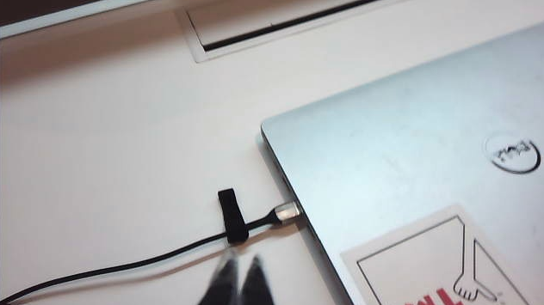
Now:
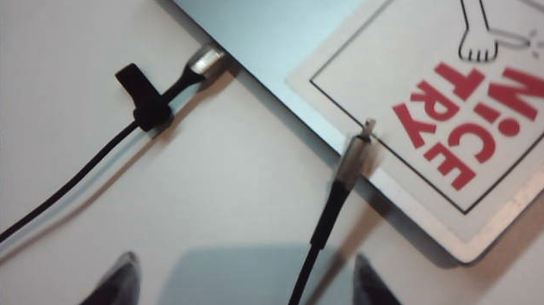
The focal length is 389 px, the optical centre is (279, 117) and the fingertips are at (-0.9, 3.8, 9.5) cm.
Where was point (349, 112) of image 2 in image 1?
[377, 295]
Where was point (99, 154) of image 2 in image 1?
[189, 245]
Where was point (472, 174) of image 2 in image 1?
out of view
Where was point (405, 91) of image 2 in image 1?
[415, 297]
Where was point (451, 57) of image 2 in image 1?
[448, 288]
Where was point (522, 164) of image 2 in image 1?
out of view
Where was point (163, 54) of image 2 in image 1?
[254, 191]
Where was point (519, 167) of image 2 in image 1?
out of view
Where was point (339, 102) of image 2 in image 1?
[372, 285]
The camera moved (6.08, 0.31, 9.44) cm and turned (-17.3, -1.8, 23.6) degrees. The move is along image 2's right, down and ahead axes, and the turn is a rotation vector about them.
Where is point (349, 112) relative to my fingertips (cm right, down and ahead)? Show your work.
In image 1: (377, 295)
Lens distortion: small
Corrected for the turn = (377, 295) rotated by (17.3, 1.8, -23.6) degrees = (419, 119)
Shift in x = 419 - 349 = 70 px
Pixels from centre = 419 - 279 = 140 px
Depth = (focal length * move right - pixels from centre * move ahead) / shift = (389 * 6.08 - 140 * 9.44) / 70 = (2365.12 - 1321.6) / 70 = 1043.52 / 70 = 14.9 cm
Right of the camera = (x - centre x) * depth / focal length = (349 - 279) * 14.9 / 389 = 2.7 cm
Down from the camera = (y - centre y) * depth / focal length = (112 - 117) * 14.9 / 389 = -0.2 cm
Offset = (right, down, depth) - fingertips = (2.7, -0.2, 14.9) - (-0.9, 3.8, 9.5) = (3.6, -4.0, 5.4) cm
Between the fingers? no
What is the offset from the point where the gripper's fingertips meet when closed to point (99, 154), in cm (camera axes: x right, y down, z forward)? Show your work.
In image 1: (189, 245)
Lens distortion: small
Corrected for the turn = (189, 245) rotated by (17.3, 1.8, -23.6) degrees = (238, 147)
Shift in x = 238 - 99 = 139 px
Pixels from centre = 238 - 279 = -41 px
Depth = (focal length * move right - pixels from centre * move ahead) / shift = (389 * 6.08 - (-41) * 9.44) / 139 = (2365.12 - (-387.04)) / 139 = 2752.16 / 139 = 19.8 cm
Right of the camera = (x - centre x) * depth / focal length = (99 - 279) * 19.8 / 389 = -9.2 cm
Down from the camera = (y - centre y) * depth / focal length = (154 - 117) * 19.8 / 389 = 1.9 cm
Offset = (right, down, depth) - fingertips = (-9.2, 1.9, 19.8) - (-0.9, 3.8, 9.5) = (-8.3, -1.9, 10.3) cm
Between the fingers? no
